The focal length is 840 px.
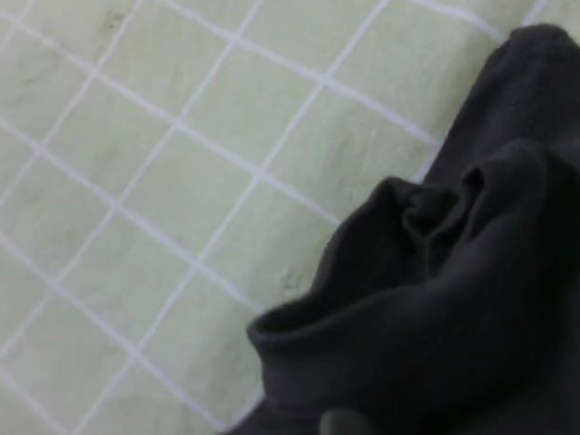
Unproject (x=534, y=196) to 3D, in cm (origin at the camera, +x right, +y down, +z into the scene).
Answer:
(6.3, -0.5, 22.0)

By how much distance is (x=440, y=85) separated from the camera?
291 mm

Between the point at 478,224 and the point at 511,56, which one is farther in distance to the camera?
the point at 511,56

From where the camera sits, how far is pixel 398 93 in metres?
0.295

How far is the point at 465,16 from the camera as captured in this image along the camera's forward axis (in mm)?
296

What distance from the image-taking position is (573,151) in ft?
0.859

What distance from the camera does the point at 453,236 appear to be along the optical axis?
0.745 feet

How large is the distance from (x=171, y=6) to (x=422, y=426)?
20.6cm

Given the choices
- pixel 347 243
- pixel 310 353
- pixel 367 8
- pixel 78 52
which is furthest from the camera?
pixel 78 52

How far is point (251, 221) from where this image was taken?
11.72 inches

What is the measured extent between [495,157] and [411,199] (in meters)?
0.026

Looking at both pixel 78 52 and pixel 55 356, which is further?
pixel 78 52

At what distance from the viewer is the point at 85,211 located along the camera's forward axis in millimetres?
323

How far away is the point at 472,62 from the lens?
0.290m

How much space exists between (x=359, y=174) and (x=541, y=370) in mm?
101

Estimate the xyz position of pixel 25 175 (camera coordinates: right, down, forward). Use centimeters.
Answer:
(-10.8, -1.7, 33.9)

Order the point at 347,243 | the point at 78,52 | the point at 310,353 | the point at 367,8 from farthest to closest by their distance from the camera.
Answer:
the point at 78,52, the point at 367,8, the point at 347,243, the point at 310,353

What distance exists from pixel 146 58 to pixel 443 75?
0.120 m

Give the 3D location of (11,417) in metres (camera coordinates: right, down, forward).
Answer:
(-0.103, 0.074, 0.303)

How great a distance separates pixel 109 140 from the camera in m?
0.331

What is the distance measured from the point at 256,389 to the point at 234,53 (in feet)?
0.425

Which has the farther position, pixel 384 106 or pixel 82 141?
pixel 82 141
